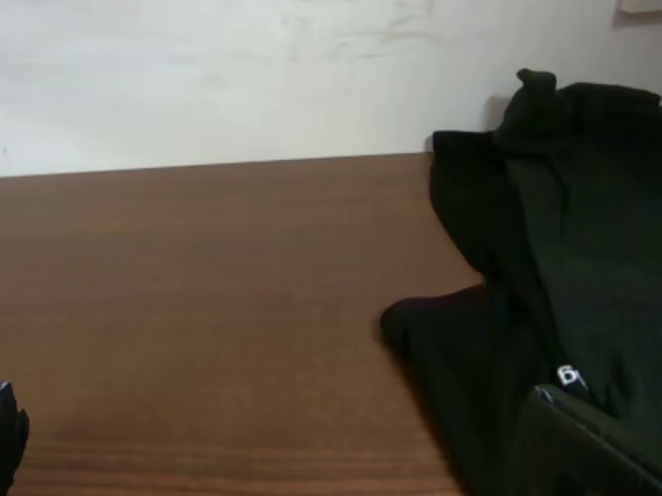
left or right the black garment at column 633, row 251: Right.
tool tip to the black garment at column 633, row 251 along axis: 26.7 cm.
